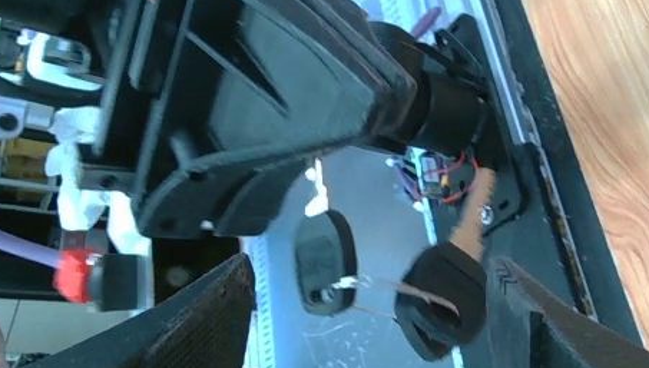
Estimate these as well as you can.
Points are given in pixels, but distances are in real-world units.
Measured point to point, the point at x=648, y=113 and the point at x=324, y=108 are 289 millimeters apart.
The photo places the point at x=391, y=327 at a depth of 569 millimeters.
The distance of the point at x=527, y=248 from the point at x=503, y=282 is about 341 millimeters.
Of the point at x=169, y=25 and the point at x=527, y=248, the one with the larger depth is the point at x=527, y=248.
Measured point to point, the point at x=472, y=145 and the point at x=391, y=327 are 191 millimeters apart.
Of the point at x=324, y=108 and the point at x=503, y=282, the lower depth value goes to the point at x=503, y=282.
